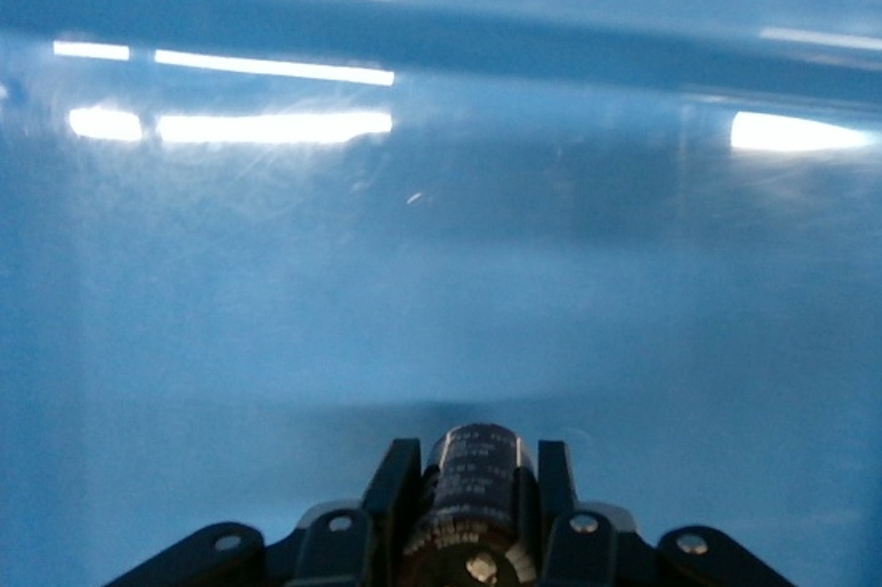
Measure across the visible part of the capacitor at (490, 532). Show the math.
Real size ≈ 2.5 cm
Opposite edges: (409, 532), (535, 532)
Size in the image = 535 − 409 = 126 px
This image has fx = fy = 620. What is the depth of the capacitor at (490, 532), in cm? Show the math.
Distance from the camera = focal length × real size ÷ size in the image = 620 × 2.5 ÷ 126 = 12.3 cm
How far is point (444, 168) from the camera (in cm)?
17.1
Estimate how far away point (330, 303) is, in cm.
17.5
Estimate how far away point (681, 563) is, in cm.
10.5
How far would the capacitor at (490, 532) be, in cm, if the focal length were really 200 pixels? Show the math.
Distance from the camera = focal length × real size ÷ size in the image = 200 × 2.5 ÷ 126 = 4.0 cm
